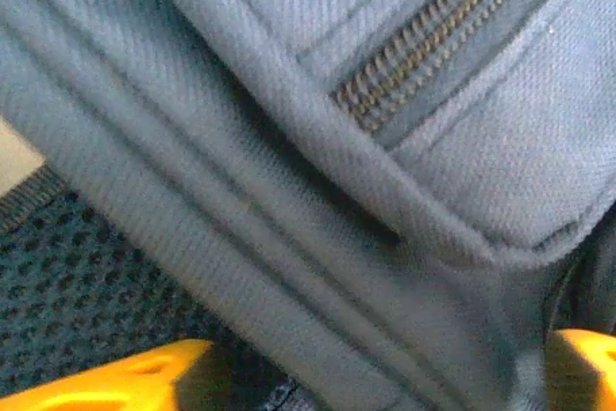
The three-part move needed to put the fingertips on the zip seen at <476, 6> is 1 cm right, 6 cm up and 1 cm forward.
